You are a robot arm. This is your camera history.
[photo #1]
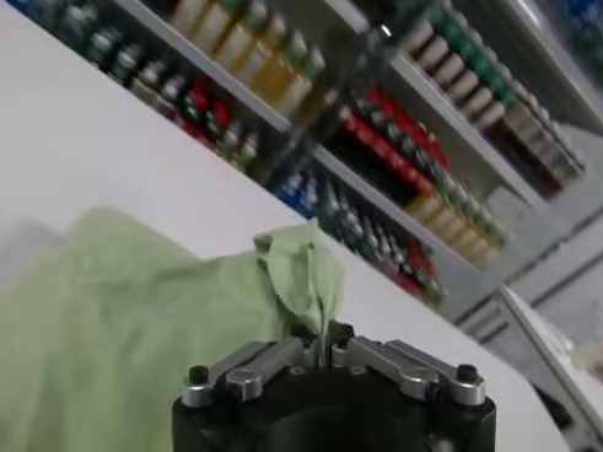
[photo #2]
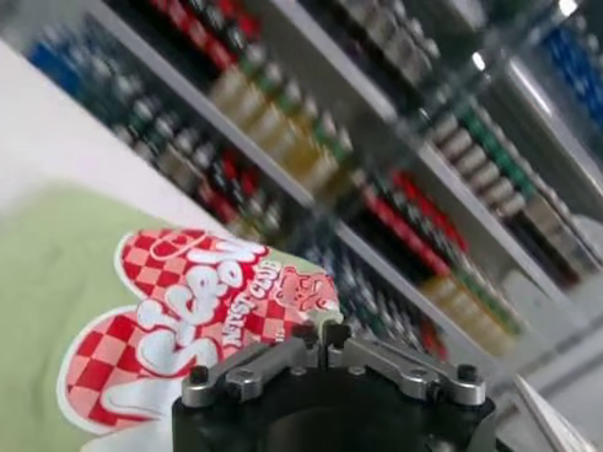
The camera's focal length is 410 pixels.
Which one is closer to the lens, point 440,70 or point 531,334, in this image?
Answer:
point 440,70
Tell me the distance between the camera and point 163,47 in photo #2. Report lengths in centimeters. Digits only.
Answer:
112
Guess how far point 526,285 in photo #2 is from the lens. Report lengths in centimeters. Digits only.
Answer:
173
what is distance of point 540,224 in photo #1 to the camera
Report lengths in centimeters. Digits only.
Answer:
155
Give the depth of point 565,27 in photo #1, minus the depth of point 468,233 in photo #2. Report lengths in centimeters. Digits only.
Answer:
-47
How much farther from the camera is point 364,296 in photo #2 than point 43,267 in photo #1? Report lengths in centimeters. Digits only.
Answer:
117
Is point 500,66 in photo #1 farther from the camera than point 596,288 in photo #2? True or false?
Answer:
False.
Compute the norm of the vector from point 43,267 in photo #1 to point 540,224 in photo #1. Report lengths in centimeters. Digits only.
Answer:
169
